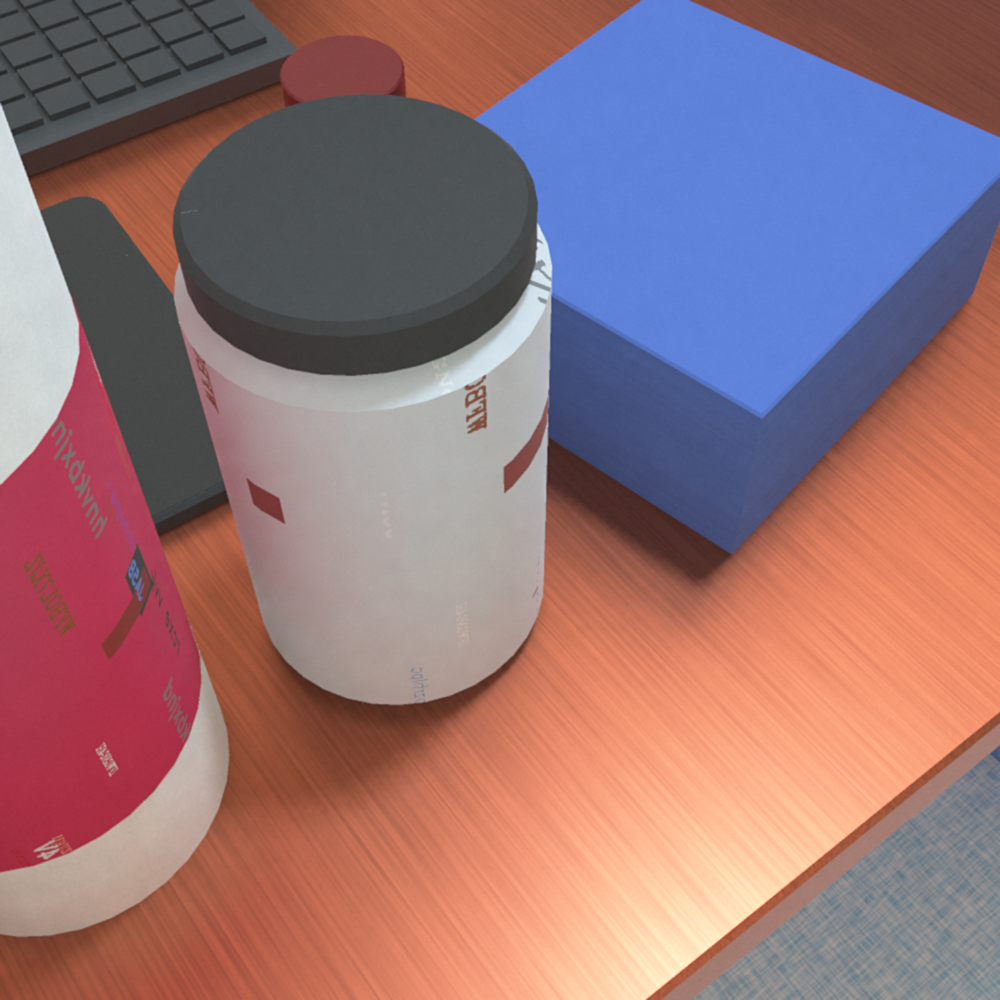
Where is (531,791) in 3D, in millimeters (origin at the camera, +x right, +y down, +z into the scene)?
(8, 77, 351)

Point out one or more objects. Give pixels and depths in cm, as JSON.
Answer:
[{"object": "box", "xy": [736, 252], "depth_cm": 38.6}]

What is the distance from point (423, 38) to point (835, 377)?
0.274 meters

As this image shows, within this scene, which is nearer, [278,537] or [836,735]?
[278,537]

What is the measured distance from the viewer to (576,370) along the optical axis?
1.283 ft

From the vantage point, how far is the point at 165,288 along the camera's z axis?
459 mm

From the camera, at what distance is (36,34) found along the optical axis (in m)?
0.538

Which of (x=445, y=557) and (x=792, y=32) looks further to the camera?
(x=792, y=32)

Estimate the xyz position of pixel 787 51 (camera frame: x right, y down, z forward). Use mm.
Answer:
(97, -151, 446)

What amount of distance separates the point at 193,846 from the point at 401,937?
59 mm

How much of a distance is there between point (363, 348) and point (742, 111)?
22.1 centimetres

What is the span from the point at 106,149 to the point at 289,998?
34.1 centimetres

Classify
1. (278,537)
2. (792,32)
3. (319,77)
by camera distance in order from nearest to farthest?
(278,537), (319,77), (792,32)

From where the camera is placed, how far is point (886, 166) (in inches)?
16.09

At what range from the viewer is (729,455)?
367 mm

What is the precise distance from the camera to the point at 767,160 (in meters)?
0.411

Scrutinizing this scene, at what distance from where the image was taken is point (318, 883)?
33.6cm

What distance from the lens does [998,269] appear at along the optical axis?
1.547 ft
